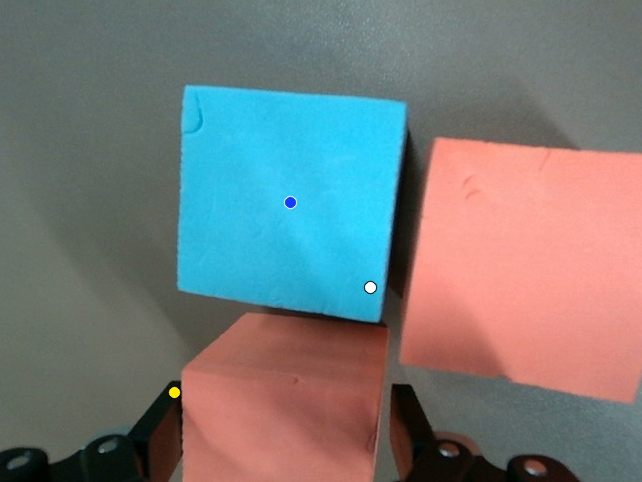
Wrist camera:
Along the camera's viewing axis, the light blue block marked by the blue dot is 117 mm out.
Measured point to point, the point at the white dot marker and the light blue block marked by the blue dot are 31 mm apart.
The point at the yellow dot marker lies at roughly 141 mm from the camera.
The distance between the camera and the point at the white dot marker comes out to 115 mm.
